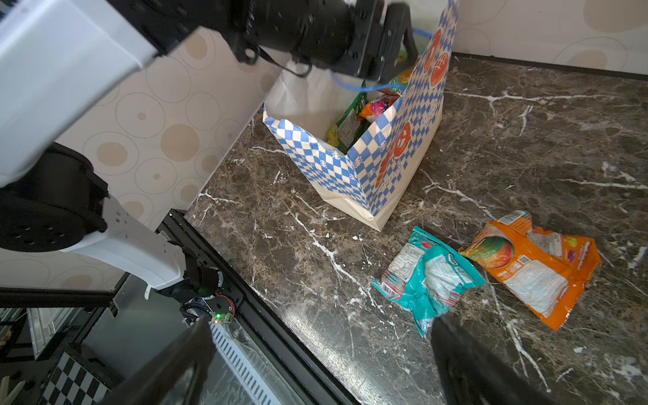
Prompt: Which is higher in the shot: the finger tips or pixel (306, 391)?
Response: In the shot, the finger tips appear higher than pixel (306, 391).

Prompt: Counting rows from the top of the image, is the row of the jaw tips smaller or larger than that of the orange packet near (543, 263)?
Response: The row number is larger for the jaw tips.

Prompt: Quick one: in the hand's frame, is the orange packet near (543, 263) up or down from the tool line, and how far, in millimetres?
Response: It's 126 millimetres down.

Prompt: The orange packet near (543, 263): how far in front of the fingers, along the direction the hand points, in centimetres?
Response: About 18.5 centimetres.

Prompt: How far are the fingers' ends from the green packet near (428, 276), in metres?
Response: 0.331 metres away.

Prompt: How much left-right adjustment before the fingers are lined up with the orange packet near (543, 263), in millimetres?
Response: That's 305 millimetres to the right.

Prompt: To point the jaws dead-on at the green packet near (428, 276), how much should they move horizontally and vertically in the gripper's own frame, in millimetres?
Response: It's 171 millimetres to the right and 180 millimetres down in the gripper's frame.

